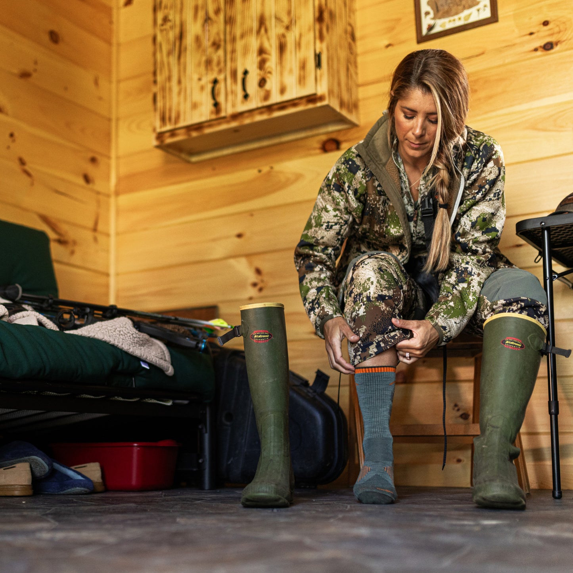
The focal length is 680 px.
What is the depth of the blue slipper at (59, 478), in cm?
158.1
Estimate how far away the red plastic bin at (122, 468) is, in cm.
171.2
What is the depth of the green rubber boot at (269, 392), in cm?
129.5
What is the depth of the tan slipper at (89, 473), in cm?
166.8
